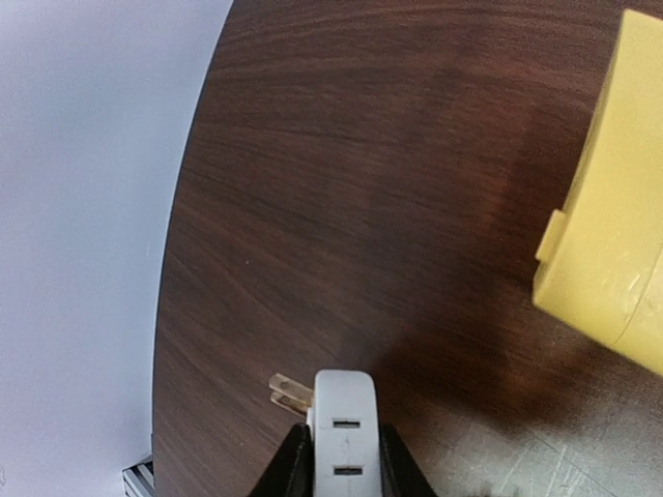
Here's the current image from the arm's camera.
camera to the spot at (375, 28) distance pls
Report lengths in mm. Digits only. 126
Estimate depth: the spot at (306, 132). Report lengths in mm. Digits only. 145
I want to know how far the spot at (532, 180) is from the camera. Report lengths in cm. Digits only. 9.9
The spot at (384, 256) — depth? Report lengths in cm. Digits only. 12.8
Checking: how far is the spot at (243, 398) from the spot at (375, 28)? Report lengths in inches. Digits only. 7.5
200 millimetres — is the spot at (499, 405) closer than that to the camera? Yes
